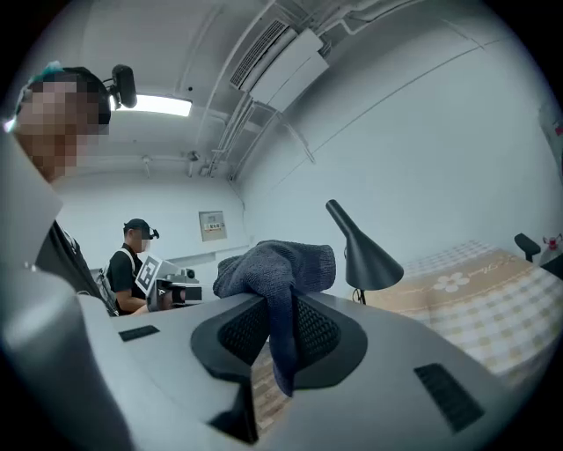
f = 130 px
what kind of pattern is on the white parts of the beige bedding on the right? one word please checkered
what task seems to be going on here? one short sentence a gripper is holding a piece of dark blue fabric, maybe to move or fold it.
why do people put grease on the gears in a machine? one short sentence grease cuts down friction and wear between the gear teeth.
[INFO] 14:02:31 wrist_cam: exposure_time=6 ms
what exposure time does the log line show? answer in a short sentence the log shows an exposure time of 6 ms.
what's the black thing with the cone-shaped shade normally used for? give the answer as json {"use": "lighting up a desk or bedside area"}
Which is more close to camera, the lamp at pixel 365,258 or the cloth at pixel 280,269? cloth
